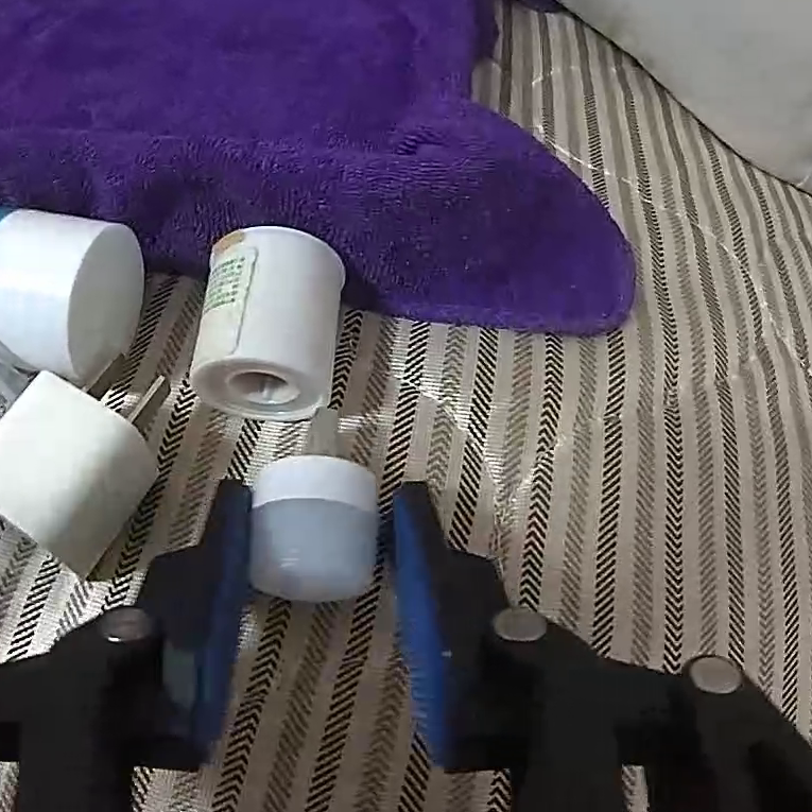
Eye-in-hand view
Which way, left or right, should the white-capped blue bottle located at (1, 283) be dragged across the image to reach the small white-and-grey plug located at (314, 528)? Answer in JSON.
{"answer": "right"}
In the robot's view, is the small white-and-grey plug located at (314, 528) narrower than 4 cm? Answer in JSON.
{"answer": true}
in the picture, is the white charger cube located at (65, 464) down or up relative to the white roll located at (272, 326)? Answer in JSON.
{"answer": "down"}
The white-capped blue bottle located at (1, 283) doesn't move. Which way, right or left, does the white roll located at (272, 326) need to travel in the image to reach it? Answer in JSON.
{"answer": "left"}
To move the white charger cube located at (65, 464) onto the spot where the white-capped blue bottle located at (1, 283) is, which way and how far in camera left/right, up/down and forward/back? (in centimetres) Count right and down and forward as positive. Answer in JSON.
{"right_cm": -2.0, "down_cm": -3.3, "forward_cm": 1.5}
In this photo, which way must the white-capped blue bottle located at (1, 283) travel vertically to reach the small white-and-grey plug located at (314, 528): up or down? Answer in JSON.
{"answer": "down"}
